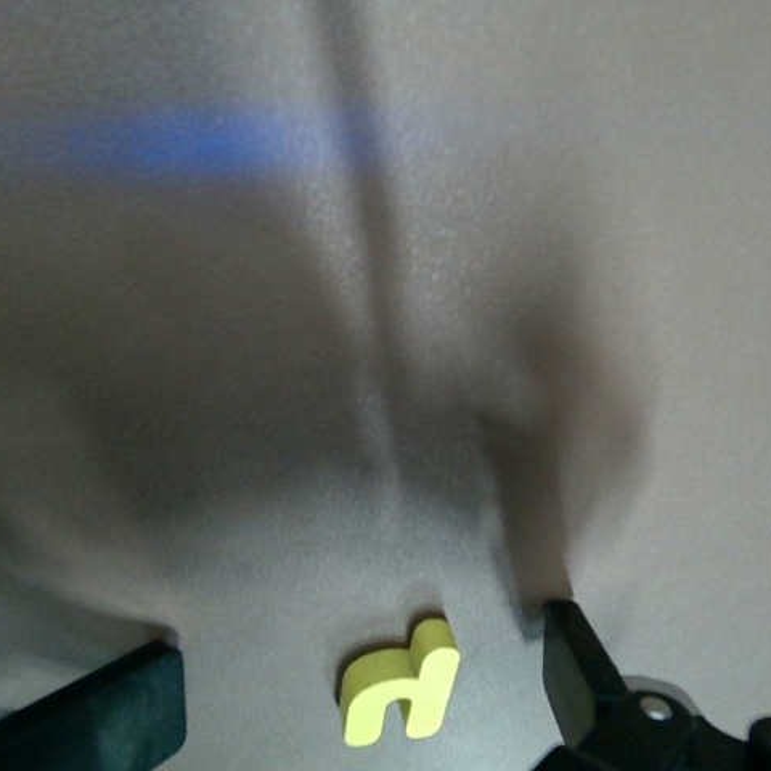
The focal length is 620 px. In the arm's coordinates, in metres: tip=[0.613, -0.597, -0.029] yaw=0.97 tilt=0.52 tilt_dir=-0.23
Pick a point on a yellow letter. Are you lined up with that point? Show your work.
Yellow letter: pixel (413, 675)
Spot straight below the gripper: (359, 627)
Offset right in the image ≈ 0.008 m
Offset up in the image ≈ 0.017 m (measured in the arm's xy plane; from this camera angle, the point appears below the landing spot)
Image right, in the arm's axes = (cos(yaw), sin(yaw)) = (cos(0.97), sin(0.97)) = (0.565, 0.825)
Image up, in the arm's axes = (-sin(yaw), cos(yaw)) = (-0.825, 0.565)
Move = offset right × image right + offset up × image up = 0.008 × (0.565, 0.825) + 0.017 × (-0.825, 0.565) = (-0.010, 0.016) m
Goal = tip + move = (0.613, -0.597) + (-0.010, 0.016) = (0.603, -0.581) m
Length of the move = √((-0.010)² + 0.016²) = 0.019 m
Lined up (within 0.02 m)? 0.019 < 0.02, so yes
